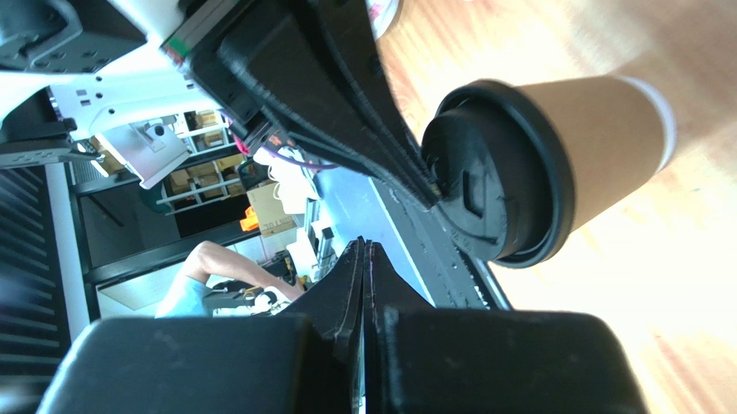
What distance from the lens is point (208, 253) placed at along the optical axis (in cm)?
124.5

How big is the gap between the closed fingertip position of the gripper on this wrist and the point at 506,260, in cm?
7.2

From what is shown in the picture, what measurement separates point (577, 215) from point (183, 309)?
124.6 centimetres

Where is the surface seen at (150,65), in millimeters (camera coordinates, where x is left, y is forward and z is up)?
(233, 403, 153)

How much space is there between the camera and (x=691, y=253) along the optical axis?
0.620 ft

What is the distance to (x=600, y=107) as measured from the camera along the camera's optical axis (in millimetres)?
155

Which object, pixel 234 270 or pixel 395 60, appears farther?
pixel 234 270

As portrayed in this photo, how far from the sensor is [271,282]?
3.963 ft

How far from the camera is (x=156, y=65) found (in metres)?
0.406

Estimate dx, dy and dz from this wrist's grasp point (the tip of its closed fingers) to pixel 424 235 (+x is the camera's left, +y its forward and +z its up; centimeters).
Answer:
(-7.6, 31.5, -2.0)

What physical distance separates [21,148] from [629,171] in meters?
0.475

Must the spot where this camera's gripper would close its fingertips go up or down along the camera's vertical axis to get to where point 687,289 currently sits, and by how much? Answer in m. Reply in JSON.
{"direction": "down", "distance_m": 0.028}

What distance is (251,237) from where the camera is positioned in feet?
13.066

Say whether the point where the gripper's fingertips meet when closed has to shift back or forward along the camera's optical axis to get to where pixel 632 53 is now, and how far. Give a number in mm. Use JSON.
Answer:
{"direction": "forward", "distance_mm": 35}

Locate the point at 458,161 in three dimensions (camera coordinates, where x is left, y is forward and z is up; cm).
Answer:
(-4.1, 16.3, 1.9)

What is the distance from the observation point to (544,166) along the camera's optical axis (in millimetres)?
139

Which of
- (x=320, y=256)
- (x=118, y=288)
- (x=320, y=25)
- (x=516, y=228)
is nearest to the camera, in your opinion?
(x=320, y=25)

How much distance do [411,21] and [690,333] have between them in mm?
314

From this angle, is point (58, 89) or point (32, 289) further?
point (32, 289)

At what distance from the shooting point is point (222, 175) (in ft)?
15.756

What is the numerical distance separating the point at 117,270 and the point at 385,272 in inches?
181.19

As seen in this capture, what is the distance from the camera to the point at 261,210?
156.99 inches

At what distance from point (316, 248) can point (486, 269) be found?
82.0 cm

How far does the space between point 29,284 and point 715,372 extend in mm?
4439

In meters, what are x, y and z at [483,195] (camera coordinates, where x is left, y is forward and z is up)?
(-0.050, 0.153, 0.004)

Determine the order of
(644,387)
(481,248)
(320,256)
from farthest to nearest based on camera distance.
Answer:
(320,256) → (644,387) → (481,248)

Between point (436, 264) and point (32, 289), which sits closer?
point (436, 264)
